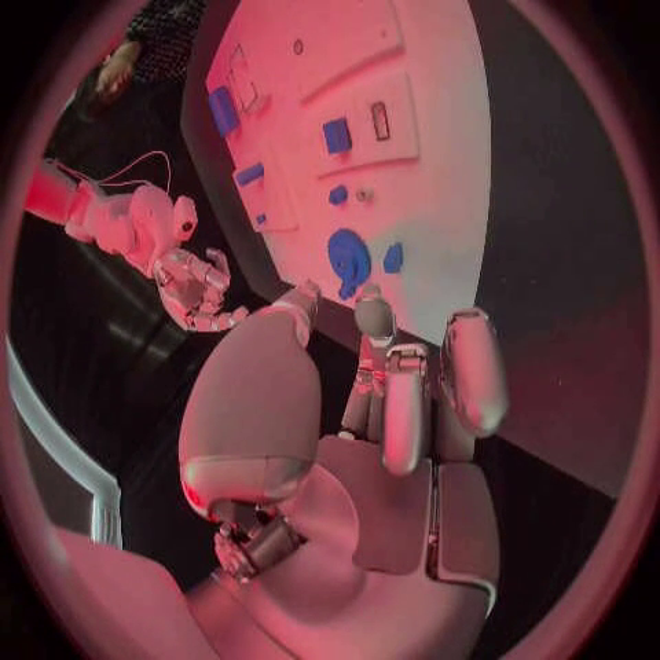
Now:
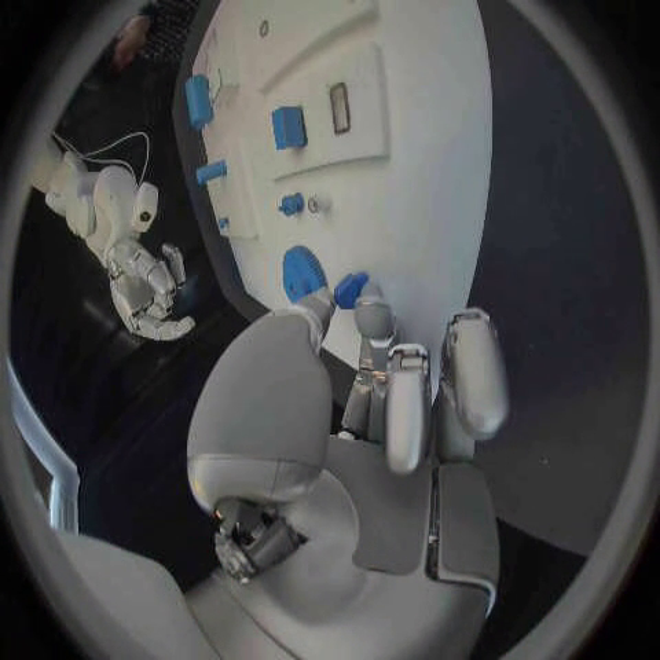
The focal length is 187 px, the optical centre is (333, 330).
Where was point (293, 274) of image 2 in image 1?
[340, 253]
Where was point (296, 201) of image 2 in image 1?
[341, 193]
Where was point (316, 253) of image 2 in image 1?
[361, 234]
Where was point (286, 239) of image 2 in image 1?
[331, 225]
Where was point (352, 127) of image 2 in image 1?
[391, 135]
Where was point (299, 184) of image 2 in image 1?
[343, 179]
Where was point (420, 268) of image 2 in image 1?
[448, 237]
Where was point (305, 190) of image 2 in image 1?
[350, 184]
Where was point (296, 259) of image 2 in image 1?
[342, 240]
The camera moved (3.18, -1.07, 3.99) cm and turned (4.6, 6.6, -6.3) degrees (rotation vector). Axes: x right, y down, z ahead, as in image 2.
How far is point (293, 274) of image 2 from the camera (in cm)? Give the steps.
In image 1: (340, 253)
Lens distortion: too large to triangulate
Depth ≈ 18.4 cm
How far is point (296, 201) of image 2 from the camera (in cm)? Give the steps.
In image 1: (341, 193)
Lens distortion: too large to triangulate
Depth ≈ 14.2 cm
